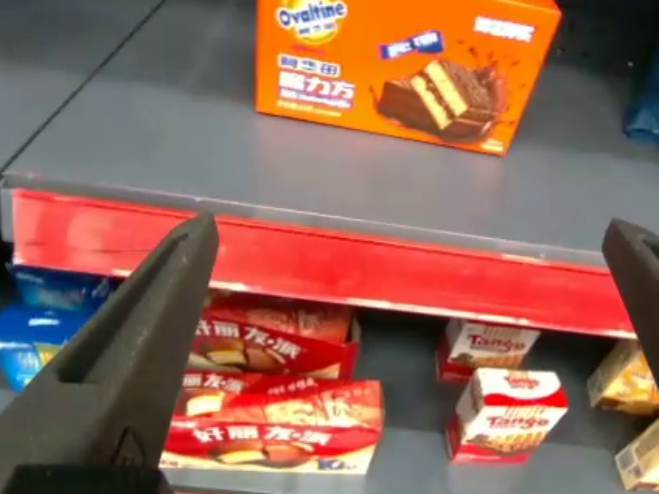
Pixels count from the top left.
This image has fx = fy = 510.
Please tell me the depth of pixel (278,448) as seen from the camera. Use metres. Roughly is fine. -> 0.54
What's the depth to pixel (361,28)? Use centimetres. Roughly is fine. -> 31
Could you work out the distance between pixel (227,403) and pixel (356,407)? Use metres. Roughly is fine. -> 0.13
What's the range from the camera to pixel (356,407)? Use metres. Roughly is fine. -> 0.51
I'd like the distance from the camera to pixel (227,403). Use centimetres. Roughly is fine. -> 51
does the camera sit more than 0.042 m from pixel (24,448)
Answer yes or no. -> Yes
